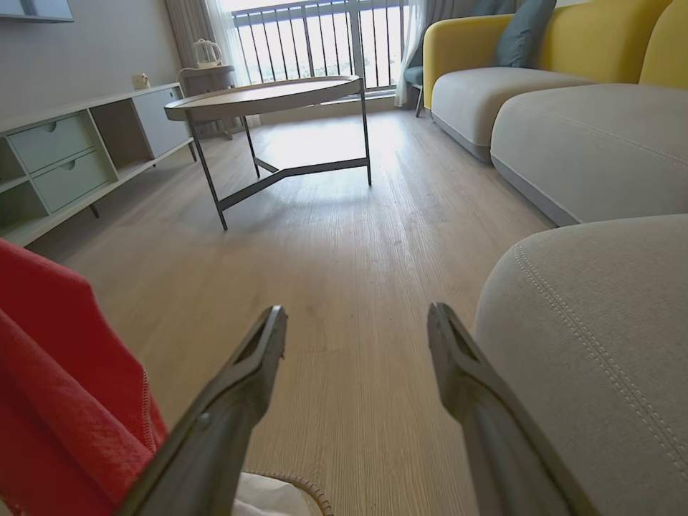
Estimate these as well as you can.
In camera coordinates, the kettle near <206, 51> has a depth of 2.88 metres.
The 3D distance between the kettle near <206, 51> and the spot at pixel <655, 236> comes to 3.36 metres.
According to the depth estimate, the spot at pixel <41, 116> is 1.30 metres from the camera.
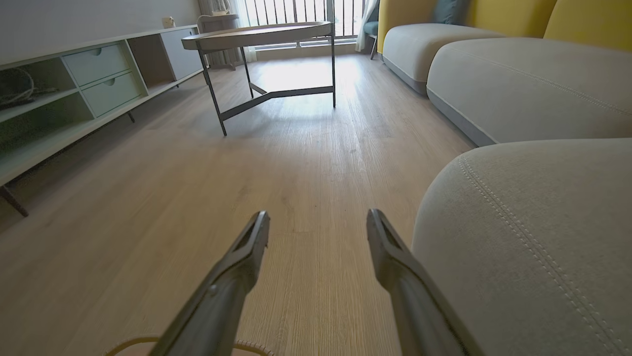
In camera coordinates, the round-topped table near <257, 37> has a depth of 1.04 metres.
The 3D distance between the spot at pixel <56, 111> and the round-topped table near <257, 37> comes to 1.14 metres.
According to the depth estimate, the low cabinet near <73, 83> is 1.09 metres from the camera.
